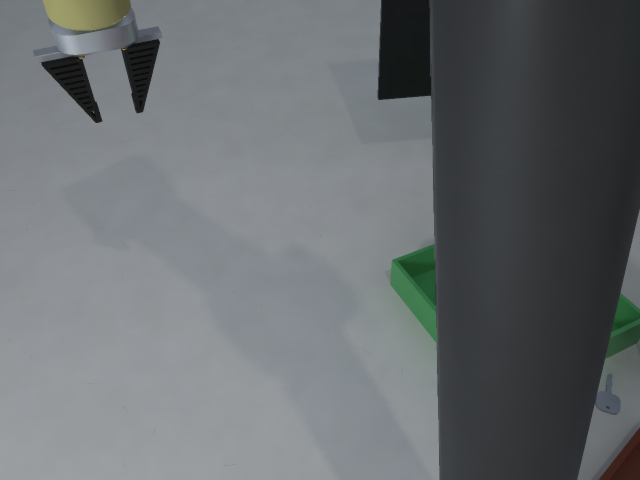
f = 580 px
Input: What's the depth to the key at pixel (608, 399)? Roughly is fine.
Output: Approx. 66cm
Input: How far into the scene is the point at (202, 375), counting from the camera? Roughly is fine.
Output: Approx. 71cm
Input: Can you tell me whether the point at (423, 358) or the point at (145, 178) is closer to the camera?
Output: The point at (423, 358)
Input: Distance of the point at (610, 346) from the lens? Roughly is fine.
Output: Approx. 69cm
